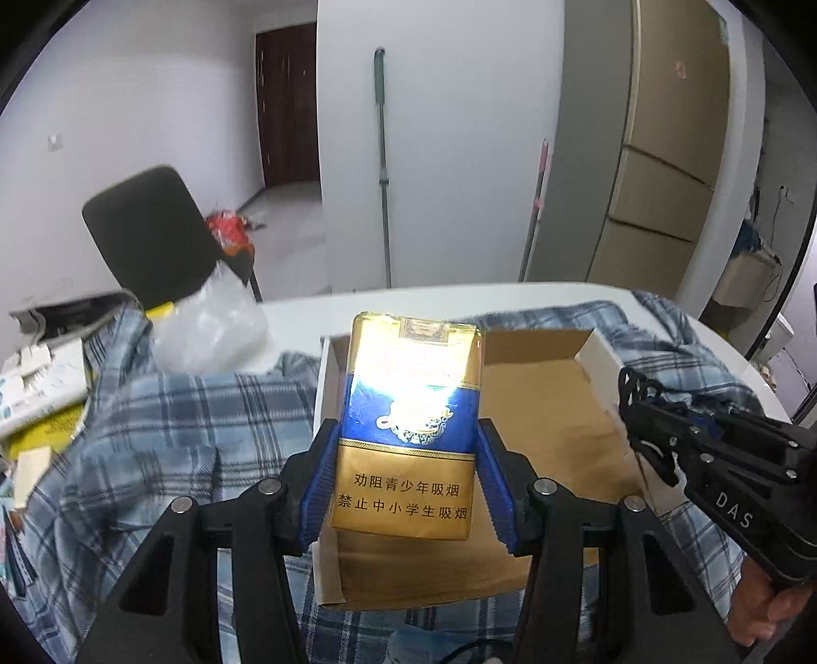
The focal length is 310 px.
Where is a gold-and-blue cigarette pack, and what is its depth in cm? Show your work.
Position in the image: (404, 476)
Edges: (341, 420), (476, 433)
Apparent span = √((476 - 341)² + (433 - 420)²) = 136 px
Real span ≈ 4.9 cm
Depth = focal length × real span / apparent span = 310 × 4.9 / 136 = 11.2 cm
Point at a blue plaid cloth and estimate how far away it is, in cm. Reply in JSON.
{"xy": [157, 439], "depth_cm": 14.6}
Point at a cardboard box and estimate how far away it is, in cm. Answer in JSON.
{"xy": [549, 383], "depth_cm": 25.7}
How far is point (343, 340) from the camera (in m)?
0.233
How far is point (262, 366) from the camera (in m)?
0.269
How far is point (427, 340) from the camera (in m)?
0.119
